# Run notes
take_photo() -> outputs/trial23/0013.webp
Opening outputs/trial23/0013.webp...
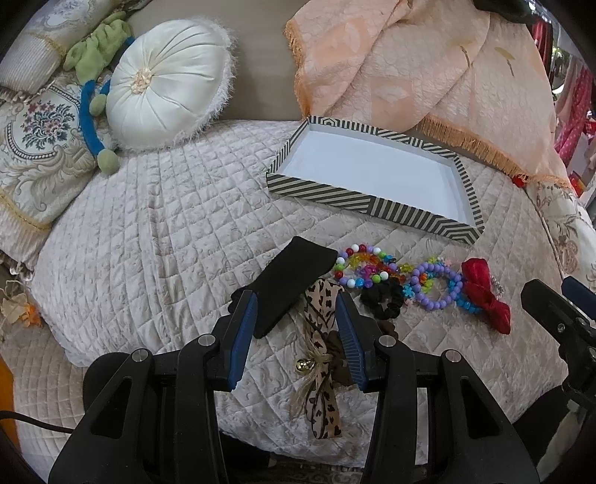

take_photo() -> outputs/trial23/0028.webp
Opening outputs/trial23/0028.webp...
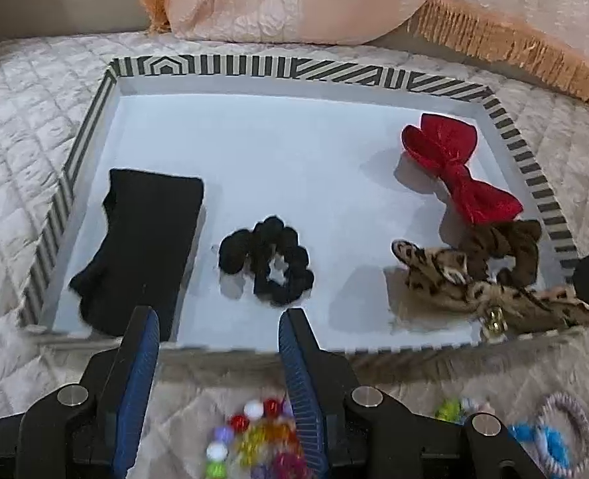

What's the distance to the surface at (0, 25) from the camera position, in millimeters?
368 millimetres
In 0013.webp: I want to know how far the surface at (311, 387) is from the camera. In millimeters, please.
160 millimetres
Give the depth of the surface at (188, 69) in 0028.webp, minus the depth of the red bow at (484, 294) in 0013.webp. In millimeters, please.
111 millimetres
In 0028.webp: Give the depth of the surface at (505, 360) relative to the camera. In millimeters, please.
220 millimetres
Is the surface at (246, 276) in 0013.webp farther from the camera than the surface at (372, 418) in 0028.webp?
Yes
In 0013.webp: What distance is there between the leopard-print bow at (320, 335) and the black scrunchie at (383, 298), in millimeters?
77 millimetres
